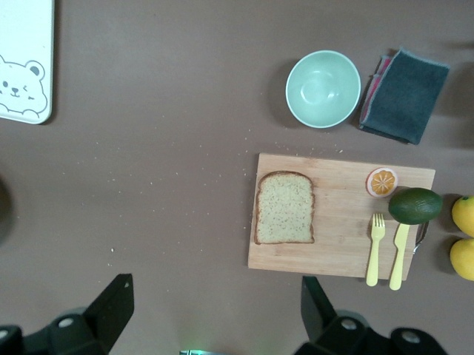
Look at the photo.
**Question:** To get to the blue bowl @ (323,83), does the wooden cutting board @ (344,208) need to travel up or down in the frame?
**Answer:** Up.

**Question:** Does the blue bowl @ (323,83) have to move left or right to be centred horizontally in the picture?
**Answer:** Left.

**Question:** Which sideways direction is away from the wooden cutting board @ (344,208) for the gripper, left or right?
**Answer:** Left.

